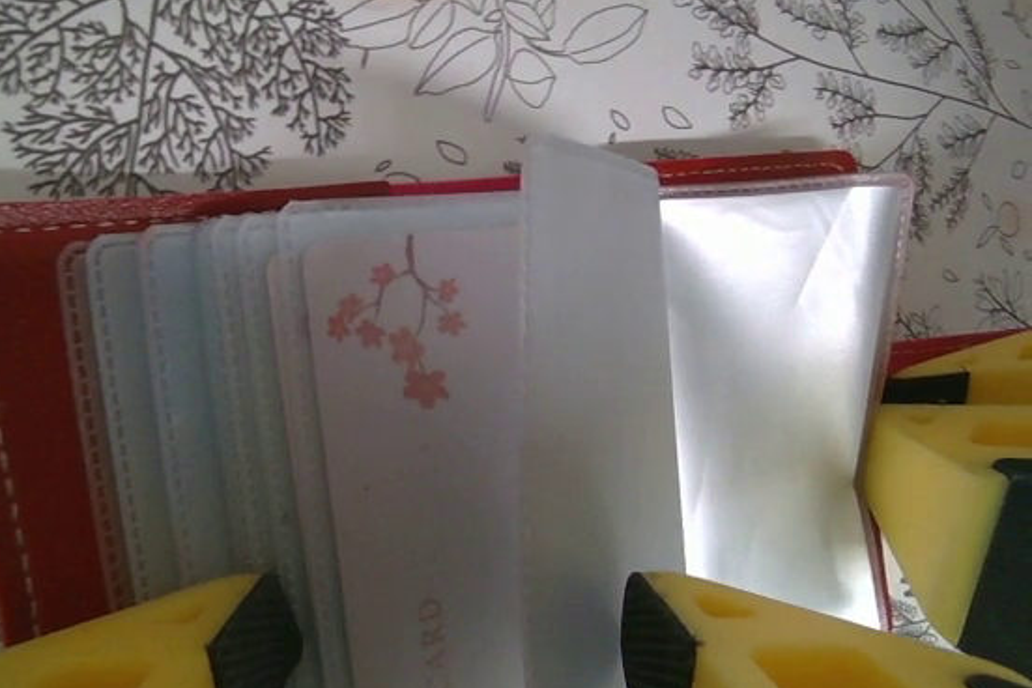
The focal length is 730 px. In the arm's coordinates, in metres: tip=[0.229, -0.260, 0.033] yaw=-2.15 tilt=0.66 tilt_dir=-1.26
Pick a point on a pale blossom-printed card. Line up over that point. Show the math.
Pale blossom-printed card: at (415, 451)
Spot straight below the gripper: (434, 593)
Error right in the image: about -0.003 m
Error up in the image: about 0.019 m
Image right, in the arm's axes = (cos(yaw), sin(yaw)) = (cos(-2.15), sin(-2.15)) = (-0.547, -0.837)
Image up, in the arm's axes = (-sin(yaw), cos(yaw)) = (0.837, -0.547)
Move = error right * image right + error up * image up = -0.003 * (-0.547, -0.837) + 0.019 * (0.837, -0.547) = (0.018, -0.008) m
Goal = tip + move = (0.229, -0.260) + (0.018, -0.008) = (0.247, -0.268) m
Distance to move = sqrt(0.018^2 + (-0.008)^2) = 0.01970 m
Lined up already (within 0.02 m)? 0.01970 < 0.02, so yes
